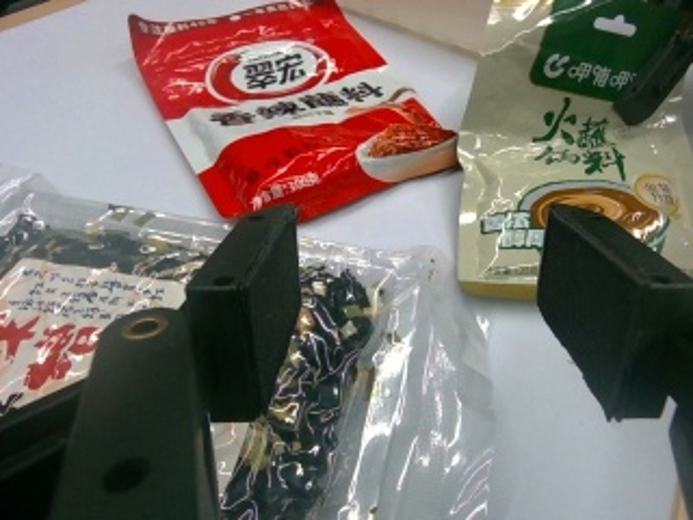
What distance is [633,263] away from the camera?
0.076 m

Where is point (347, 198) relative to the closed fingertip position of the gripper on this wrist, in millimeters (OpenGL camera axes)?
(-14, 28, -139)

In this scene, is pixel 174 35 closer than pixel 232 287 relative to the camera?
No

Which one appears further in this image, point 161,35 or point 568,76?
point 161,35

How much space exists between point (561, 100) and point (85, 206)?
25.3 cm

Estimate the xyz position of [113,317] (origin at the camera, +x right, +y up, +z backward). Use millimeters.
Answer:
(-89, -22, -191)

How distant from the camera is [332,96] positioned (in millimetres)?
308

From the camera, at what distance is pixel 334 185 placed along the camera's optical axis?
24.1 cm

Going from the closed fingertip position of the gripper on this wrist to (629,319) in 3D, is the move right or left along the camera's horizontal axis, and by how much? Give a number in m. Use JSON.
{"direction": "right", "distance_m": 0.031}

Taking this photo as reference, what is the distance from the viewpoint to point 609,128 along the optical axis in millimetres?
256

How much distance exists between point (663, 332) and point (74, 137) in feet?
1.037

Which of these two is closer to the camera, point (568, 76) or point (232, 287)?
point (232, 287)

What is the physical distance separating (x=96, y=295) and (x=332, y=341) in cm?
9.7

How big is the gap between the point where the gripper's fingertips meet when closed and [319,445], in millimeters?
88

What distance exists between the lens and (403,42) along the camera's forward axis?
0.366 metres

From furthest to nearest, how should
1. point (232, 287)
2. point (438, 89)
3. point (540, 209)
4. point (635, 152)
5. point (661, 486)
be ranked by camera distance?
point (438, 89) > point (635, 152) > point (540, 209) > point (661, 486) > point (232, 287)

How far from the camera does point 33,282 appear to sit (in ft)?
0.672

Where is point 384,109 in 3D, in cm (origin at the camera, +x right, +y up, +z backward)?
(2.3, 9.0, -27.9)

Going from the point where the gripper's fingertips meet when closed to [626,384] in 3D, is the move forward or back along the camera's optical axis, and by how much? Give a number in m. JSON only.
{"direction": "back", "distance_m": 0.031}

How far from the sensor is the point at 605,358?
8.0 centimetres

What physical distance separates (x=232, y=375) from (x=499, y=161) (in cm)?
21.2

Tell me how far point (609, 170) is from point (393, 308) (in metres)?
0.145

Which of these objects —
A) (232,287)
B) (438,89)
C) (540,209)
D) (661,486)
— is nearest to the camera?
(232,287)

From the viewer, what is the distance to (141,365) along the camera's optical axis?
0.229 ft

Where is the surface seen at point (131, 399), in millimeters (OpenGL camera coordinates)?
(-28, -18, -64)

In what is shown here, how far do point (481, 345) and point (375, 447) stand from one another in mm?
64

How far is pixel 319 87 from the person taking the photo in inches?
12.58
